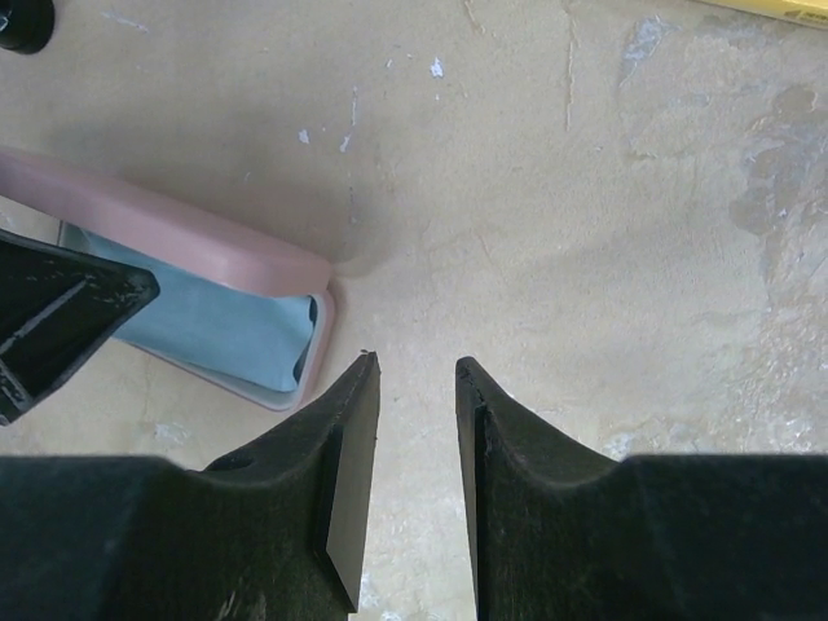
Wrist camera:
In this wrist-cam shot, is the light blue cloth at pixel (211, 326) right of the fingers? Answer yes or no. No.
Is the pink case at pixel (162, 227) less than 0.2 metres from where the fingers end? Answer yes or no. Yes.
